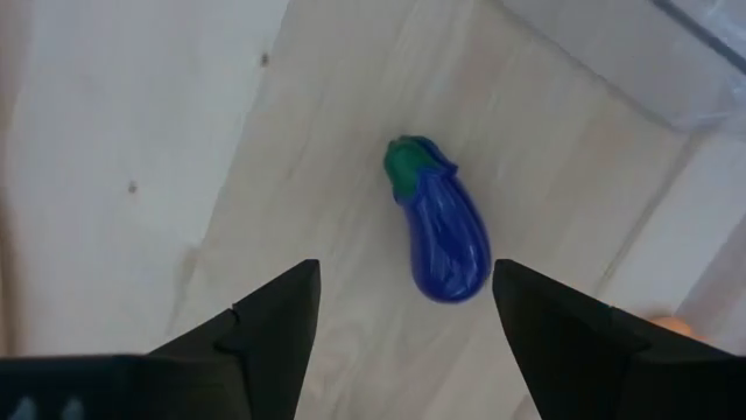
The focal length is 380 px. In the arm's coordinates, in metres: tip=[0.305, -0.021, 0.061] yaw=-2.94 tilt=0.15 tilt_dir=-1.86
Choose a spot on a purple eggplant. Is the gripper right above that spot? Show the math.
Purple eggplant: pixel (441, 233)
Where the gripper would land: (387, 220)
Offset right in the picture ~ 0.020 m
Offset up in the picture ~ -0.001 m
Picture right, in the arm's axes = (cos(yaw), sin(yaw)) = (cos(-2.94), sin(-2.94)) = (-0.980, -0.200)
Picture up, in the arm's axes = (-sin(yaw), cos(yaw)) = (0.200, -0.980)
Move = offset right * picture right + offset up * picture up = 0.020 * (-0.980, -0.200) + (-0.001) * (0.200, -0.980) = (-0.020, -0.003) m
New position = tip + move = (0.305, -0.021) + (-0.020, -0.003) = (0.285, -0.024) m
Length of the move = sqrt((-0.020)**2 + (-0.003)**2) = 0.02022 m
Lined up (within 0.02 m)? 0.02022 >= 0.02, so no
